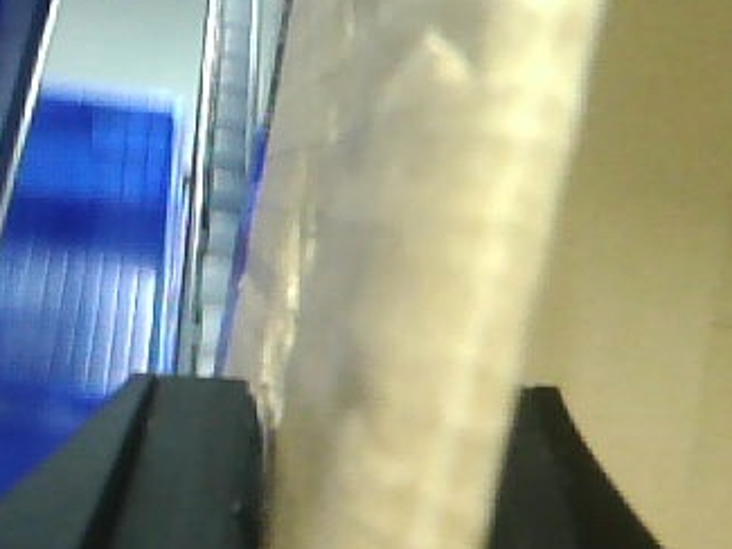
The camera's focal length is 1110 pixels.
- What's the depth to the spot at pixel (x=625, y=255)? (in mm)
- Roughly 333 millimeters
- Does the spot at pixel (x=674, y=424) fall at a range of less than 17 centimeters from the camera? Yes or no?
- No
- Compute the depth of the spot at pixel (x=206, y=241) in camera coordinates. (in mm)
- Roughly 673 millimeters
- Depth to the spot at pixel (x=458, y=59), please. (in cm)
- Roughly 7.2 centimeters
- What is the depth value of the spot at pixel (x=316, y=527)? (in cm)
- Roughly 8.1 centimeters
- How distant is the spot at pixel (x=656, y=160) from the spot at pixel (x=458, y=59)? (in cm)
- Roughly 27.2 centimeters
